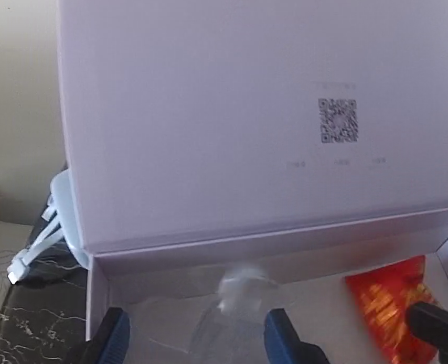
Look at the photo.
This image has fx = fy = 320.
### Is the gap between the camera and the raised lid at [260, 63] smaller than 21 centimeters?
Yes

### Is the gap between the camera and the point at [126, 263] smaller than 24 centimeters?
Yes

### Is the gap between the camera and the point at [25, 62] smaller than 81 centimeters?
Yes

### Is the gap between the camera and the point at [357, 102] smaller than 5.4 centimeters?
No

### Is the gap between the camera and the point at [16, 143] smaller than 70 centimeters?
Yes

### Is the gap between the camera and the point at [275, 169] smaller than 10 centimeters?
No

